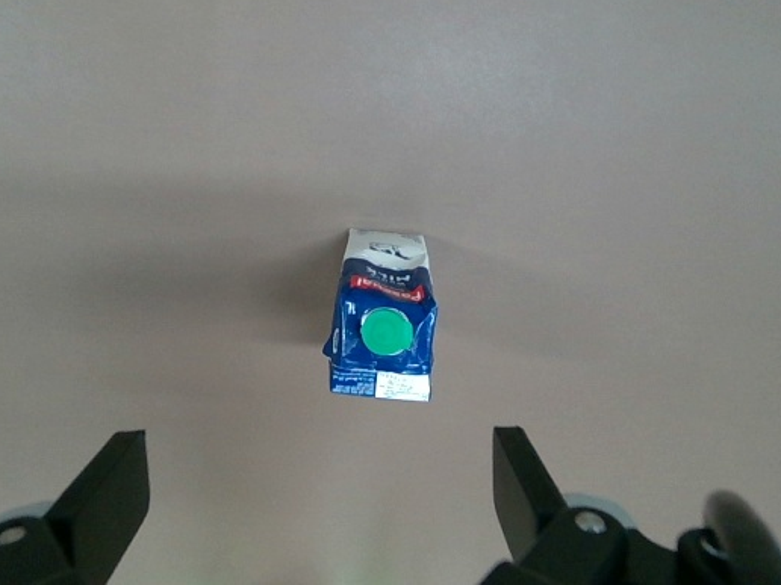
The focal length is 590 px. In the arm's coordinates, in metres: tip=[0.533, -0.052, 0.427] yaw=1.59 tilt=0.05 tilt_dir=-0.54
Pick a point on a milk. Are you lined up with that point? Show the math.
Milk: at (383, 337)
Where the gripper would land: (356, 214)
Error right in the image ≈ 0.022 m
Error up in the image ≈ -0.054 m
Image right, in the arm's axes = (cos(yaw), sin(yaw)) = (cos(1.59), sin(1.59)) = (-0.019, 1.000)
Image up, in the arm's axes = (-sin(yaw), cos(yaw)) = (-1.000, -0.019)
Move = error right × image right + error up × image up = 0.022 × (-0.019, 1.000) + (-0.054) × (-1.000, -0.019) = (0.054, 0.023) m
Target = tip + move = (0.533, -0.052) + (0.054, 0.023) = (0.587, -0.029) m
Distance to move = √(0.054² + 0.023²) = 0.059 m
Lined up (within 0.02 m)? 0.059 ≥ 0.02, so no
